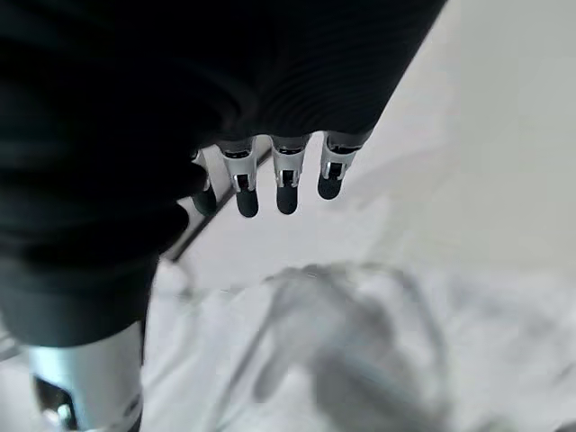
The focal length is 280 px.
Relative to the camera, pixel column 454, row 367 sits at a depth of 17.9cm.
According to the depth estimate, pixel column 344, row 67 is 6.3cm from the camera.
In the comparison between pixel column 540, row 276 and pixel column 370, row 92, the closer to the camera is pixel column 370, row 92.
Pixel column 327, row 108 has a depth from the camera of 7.6cm.
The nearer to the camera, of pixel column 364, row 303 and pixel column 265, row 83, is pixel column 265, row 83.
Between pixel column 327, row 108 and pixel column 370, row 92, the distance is 1.1cm.
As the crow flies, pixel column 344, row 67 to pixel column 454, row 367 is 19.4cm.
